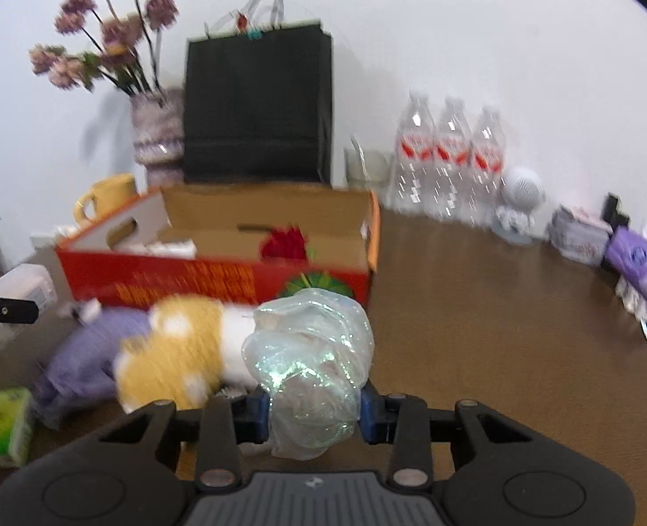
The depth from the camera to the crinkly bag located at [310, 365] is 11.2 cm.
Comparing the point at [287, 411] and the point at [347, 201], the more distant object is the point at [347, 201].
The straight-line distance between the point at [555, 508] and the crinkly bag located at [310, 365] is 9.1 cm.
